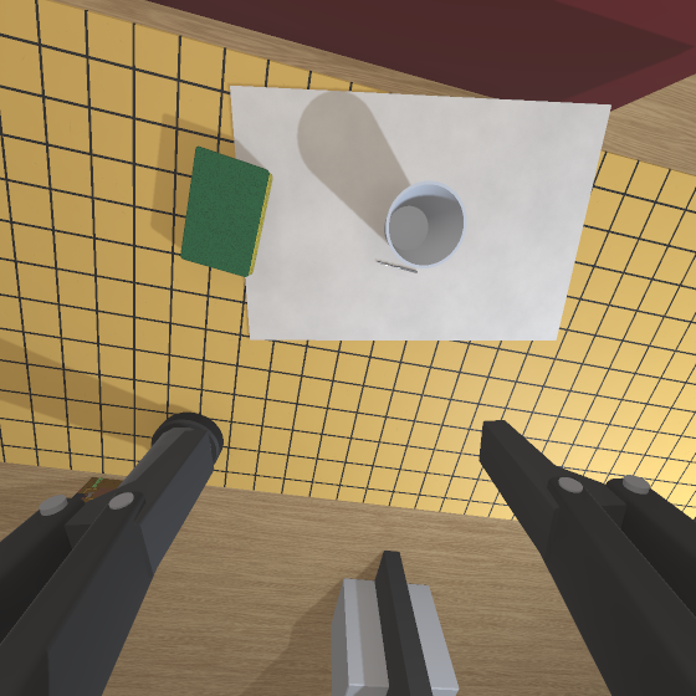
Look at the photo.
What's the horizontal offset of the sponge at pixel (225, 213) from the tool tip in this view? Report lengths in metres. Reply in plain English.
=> My estimate is 0.123 metres left.
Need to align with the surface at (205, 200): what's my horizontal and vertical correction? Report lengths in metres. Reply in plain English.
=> Shift it 0.142 metres left and 0.110 metres up.
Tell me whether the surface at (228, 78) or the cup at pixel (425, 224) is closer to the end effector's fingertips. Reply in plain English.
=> The closer one is the cup at pixel (425, 224).
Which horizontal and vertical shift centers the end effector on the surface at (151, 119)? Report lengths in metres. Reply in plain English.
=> Move 0.199 metres left and 0.191 metres up to align with the surface at (151, 119).
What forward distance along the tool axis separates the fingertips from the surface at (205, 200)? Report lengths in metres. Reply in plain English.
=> Close to 0.277 metres.
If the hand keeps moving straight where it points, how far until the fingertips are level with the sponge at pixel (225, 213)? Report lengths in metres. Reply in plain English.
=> 0.279 metres along the approach axis.
